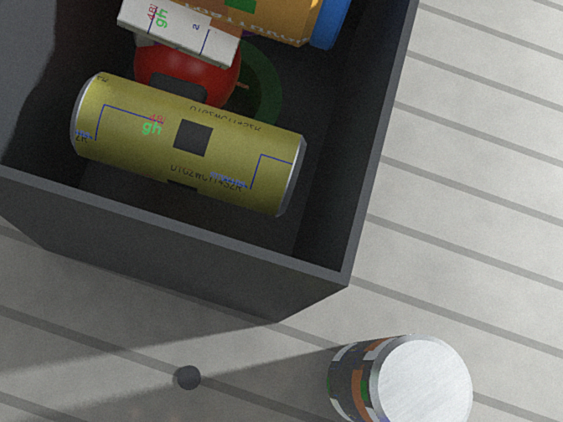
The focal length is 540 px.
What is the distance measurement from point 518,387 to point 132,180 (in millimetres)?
373

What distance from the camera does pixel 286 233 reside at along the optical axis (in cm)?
47.1

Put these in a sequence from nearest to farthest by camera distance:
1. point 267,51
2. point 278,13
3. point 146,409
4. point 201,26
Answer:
point 278,13 → point 201,26 → point 146,409 → point 267,51

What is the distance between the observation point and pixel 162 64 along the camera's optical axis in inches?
14.45

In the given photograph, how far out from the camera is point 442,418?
33.0cm

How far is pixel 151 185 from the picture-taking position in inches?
18.28

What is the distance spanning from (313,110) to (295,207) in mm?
96

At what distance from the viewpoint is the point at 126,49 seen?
0.467 m

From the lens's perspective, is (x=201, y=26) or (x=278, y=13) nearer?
(x=278, y=13)

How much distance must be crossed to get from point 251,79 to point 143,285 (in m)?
0.198

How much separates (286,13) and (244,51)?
159 mm

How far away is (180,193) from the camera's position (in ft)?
1.530

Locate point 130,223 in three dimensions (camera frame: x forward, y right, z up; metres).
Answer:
(0.249, -0.070, -0.006)

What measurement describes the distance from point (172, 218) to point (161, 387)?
0.137 m

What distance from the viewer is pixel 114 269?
0.426m

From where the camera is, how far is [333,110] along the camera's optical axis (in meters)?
0.498

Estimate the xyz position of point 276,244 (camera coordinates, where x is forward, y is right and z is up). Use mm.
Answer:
(467, -4, -28)

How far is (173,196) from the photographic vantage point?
465 millimetres

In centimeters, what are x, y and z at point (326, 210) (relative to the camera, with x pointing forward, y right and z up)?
(34.7, 2.8, 0.0)

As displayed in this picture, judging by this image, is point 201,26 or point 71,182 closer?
point 201,26

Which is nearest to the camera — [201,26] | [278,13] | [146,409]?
[278,13]

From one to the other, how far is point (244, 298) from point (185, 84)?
0.149 m
